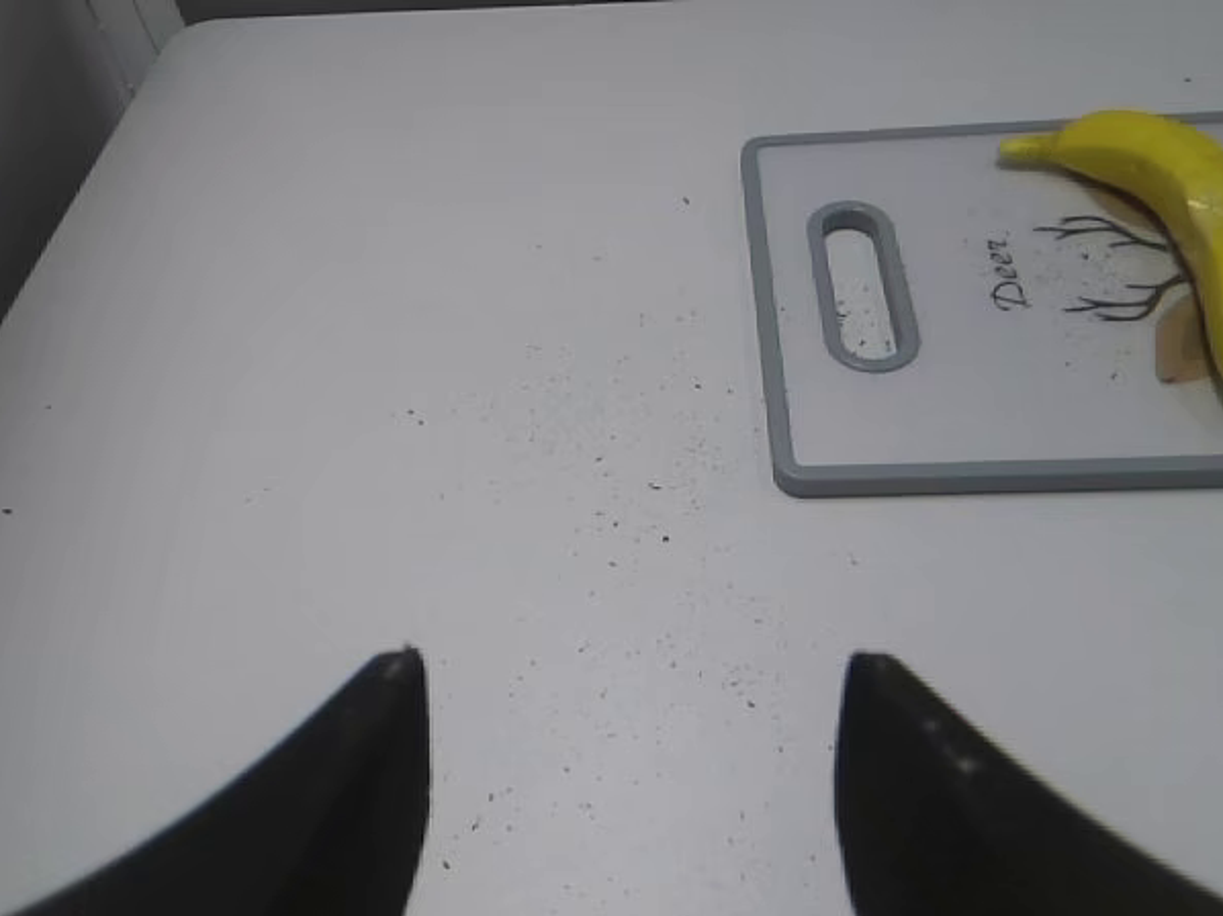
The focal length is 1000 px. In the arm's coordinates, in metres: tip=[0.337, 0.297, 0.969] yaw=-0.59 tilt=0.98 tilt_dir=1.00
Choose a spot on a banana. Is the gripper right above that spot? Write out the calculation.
Banana: at (1154, 158)
Going straight down, the gripper lands: below the image
Offset right in the image ~ 0.232 m
Offset up in the image ~ 0.333 m
Image right, in the arm's axes = (cos(yaw), sin(yaw)) = (cos(-0.59), sin(-0.59)) = (0.831, -0.556)
Image up, in the arm's axes = (-sin(yaw), cos(yaw)) = (0.556, 0.831)
Move = offset right * image right + offset up * image up = 0.232 * (0.831, -0.556) + 0.333 * (0.556, 0.831) = (0.378, 0.148) m
Goal = tip + move = (0.337, 0.297) + (0.378, 0.148) = (0.715, 0.445) m
Distance to move = sqrt(0.378**2 + 0.148**2) = 0.406 m
Lined up (within 0.02 m)? 0.406 >= 0.02, so no
